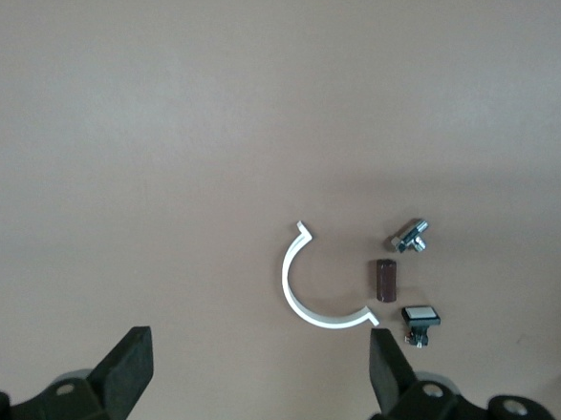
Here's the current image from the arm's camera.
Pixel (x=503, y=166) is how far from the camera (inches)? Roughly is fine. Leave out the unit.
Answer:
22
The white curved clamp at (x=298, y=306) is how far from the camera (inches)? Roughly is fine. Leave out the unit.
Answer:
23
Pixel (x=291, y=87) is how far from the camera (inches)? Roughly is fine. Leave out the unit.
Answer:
21
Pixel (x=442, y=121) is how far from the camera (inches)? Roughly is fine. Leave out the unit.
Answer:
21
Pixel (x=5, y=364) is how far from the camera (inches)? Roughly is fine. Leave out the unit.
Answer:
24
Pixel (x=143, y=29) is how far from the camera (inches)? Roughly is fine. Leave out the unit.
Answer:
20
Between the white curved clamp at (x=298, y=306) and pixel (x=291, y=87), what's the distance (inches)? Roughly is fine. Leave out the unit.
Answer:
13
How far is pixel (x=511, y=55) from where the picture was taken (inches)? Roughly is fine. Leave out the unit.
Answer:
20
